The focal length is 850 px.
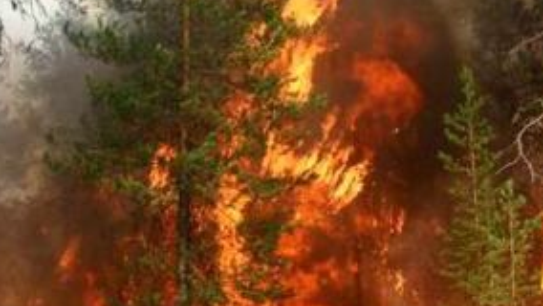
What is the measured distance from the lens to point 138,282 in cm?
2146

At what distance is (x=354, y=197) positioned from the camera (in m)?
31.2

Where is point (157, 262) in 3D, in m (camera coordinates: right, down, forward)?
(-2.52, 2.48, 19.69)

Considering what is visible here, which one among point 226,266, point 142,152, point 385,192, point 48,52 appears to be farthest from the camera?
point 48,52

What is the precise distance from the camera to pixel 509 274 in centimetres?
2337

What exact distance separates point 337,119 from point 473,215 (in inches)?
315

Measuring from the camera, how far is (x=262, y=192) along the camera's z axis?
64.0 ft

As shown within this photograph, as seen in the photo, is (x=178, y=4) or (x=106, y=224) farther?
(x=106, y=224)

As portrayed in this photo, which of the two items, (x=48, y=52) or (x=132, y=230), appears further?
(x=48, y=52)

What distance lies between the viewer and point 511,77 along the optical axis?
1286 inches

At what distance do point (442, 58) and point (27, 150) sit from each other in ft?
54.5

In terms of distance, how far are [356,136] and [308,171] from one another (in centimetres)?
243

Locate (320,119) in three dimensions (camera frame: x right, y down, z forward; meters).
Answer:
(1.87, -1.27, 32.14)

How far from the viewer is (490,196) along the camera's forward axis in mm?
23607

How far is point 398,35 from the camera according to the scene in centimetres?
3438

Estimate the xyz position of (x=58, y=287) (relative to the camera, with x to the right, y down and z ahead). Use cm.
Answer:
(-737, 472, 3111)

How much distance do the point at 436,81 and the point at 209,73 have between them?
15576mm

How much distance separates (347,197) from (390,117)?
3908 millimetres

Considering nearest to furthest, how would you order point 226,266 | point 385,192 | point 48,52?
point 226,266, point 385,192, point 48,52

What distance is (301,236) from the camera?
100 feet

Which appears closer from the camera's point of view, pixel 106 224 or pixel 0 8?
pixel 106 224

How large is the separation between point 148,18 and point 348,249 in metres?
12.5

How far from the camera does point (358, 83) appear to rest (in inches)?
1299
